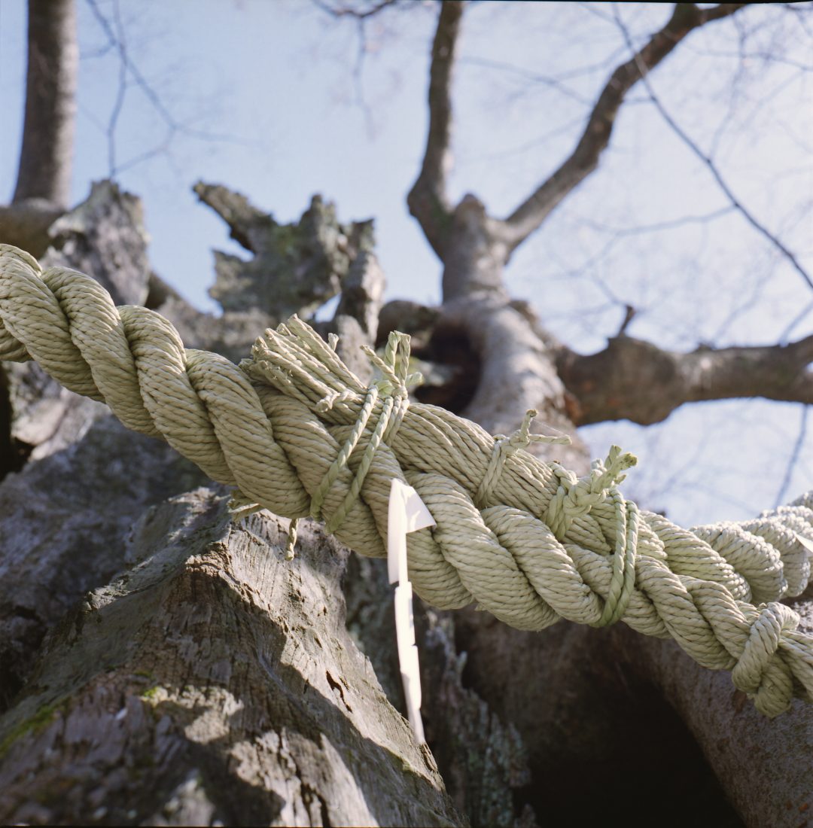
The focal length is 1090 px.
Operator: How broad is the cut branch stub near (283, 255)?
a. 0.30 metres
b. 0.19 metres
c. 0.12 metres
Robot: a
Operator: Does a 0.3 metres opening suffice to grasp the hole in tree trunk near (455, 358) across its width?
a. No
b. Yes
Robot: b
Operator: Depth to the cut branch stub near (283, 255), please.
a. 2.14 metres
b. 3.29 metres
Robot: a
